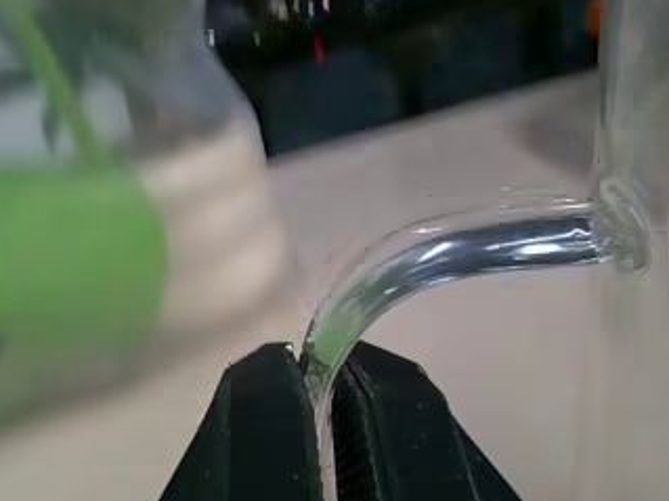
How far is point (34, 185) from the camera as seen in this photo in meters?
0.231

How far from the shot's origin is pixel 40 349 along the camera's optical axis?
24.7 cm

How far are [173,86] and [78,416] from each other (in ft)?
0.394

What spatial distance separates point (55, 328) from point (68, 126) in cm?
6.5

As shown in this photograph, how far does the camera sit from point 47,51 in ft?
0.815

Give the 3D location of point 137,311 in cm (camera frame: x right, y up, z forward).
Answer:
(-6.3, -1.9, 25.9)

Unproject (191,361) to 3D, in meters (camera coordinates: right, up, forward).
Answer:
(-0.053, -0.041, 0.303)

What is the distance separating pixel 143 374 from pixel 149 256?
0.209 ft

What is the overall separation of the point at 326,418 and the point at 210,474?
0.79 inches

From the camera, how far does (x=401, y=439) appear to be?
0.240ft

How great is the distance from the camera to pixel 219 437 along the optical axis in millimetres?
73

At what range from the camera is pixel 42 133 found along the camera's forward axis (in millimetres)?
252

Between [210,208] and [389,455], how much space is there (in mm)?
231

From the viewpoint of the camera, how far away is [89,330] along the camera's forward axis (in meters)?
0.251

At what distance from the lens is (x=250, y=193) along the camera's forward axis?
12.05 inches

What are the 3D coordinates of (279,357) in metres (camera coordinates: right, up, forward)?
(-0.006, -0.011, 0.084)

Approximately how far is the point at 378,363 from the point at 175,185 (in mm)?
212

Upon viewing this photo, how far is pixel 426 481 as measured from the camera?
0.069 m
